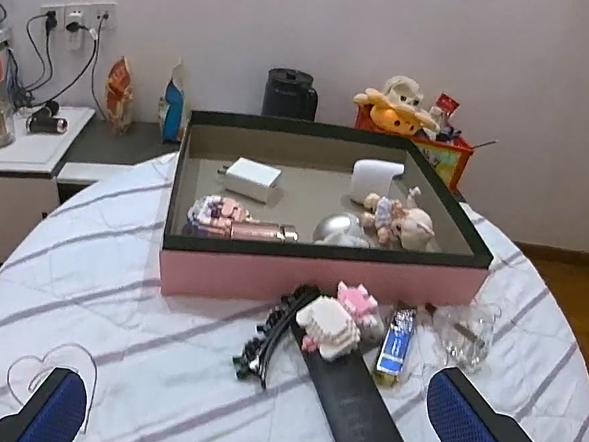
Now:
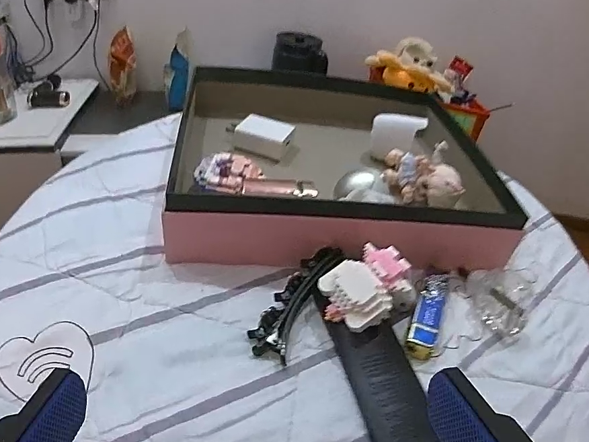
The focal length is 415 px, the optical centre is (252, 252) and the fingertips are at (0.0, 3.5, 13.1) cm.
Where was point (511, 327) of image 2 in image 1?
[472, 358]
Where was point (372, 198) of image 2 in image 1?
[347, 241]
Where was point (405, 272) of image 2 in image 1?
[372, 308]
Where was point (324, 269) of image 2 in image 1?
[301, 304]
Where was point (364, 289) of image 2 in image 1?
[335, 323]
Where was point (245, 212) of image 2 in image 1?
[233, 253]
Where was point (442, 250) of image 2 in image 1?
[411, 288]
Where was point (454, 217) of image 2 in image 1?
[423, 259]
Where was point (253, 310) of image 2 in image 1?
[237, 339]
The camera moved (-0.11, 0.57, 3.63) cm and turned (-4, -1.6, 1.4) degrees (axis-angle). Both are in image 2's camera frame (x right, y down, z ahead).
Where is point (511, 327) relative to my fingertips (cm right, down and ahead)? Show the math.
In image 1: (472, 358)
Lens distortion: too large to triangulate
Depth ≈ 26.0 cm
Right of the camera ≈ 19.1 cm
Down from the camera ≈ 5.6 cm
From the fingertips = (right, down, depth) - fingertips = (19.1, 5.6, 26.0) - (0.0, 3.5, 13.1) = (19.1, 2.1, 12.9) cm
Would closing now pinch that exact spot? no
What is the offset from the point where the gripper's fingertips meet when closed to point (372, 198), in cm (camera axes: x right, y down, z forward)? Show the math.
In image 1: (347, 241)
Lens distortion: too large to triangulate
Depth ≈ 28.1 cm
Right of the camera ≈ 8.4 cm
Down from the camera ≈ -3.8 cm
From the fingertips = (right, down, depth) - fingertips = (8.4, -3.8, 28.1) - (0.0, 3.5, 13.1) = (8.4, -7.3, 15.0) cm
Would closing now pinch that exact spot? no
